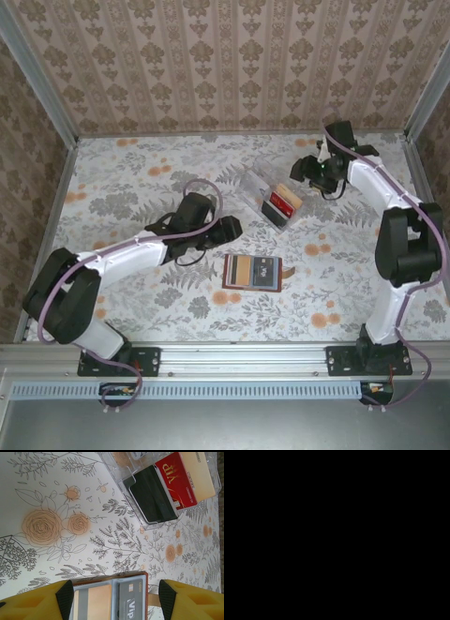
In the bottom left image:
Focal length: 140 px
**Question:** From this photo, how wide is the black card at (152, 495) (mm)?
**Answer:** 48

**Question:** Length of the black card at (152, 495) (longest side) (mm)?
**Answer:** 88

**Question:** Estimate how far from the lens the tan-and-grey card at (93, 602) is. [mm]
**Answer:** 172

